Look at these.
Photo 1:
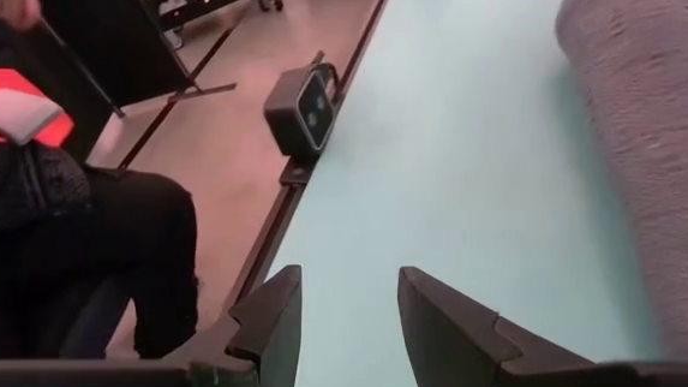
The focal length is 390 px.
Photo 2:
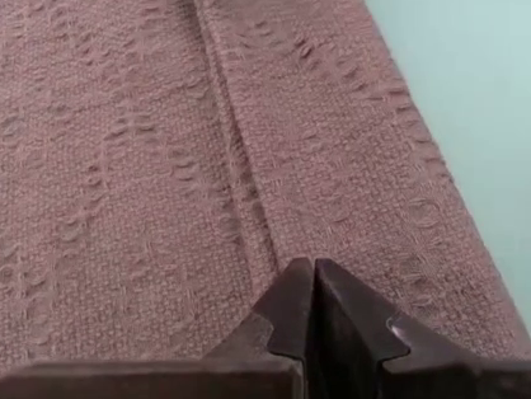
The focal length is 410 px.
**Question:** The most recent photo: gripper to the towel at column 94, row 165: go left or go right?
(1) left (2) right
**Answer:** (1) left

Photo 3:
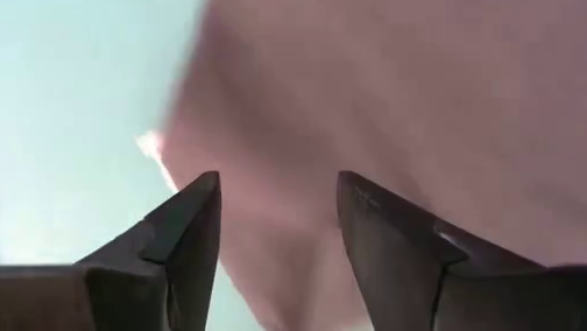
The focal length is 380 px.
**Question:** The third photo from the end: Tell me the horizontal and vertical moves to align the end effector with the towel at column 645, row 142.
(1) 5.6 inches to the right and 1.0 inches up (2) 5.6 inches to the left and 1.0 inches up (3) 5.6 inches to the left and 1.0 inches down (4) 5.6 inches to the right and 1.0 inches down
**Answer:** (1) 5.6 inches to the right and 1.0 inches up

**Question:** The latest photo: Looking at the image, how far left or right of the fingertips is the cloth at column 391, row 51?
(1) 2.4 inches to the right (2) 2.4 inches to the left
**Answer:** (1) 2.4 inches to the right

